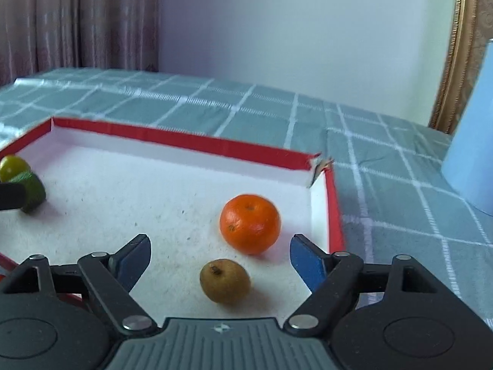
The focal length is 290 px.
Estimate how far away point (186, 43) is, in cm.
121.1
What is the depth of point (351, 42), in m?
0.858
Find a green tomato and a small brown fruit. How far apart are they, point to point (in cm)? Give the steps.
Green tomato: pixel (11, 165), depth ≈ 21.8 cm
Small brown fruit: pixel (224, 280), depth ≈ 15.6 cm
Gap in the image plane ≈ 21.3 cm
Depth gap = 21.8 − 15.6 = 6.2 cm
Total distance = √(gap in the image plane² + depth gap²) = √(21.3² + 6.2²) = 22.2 cm
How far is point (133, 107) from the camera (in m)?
0.429
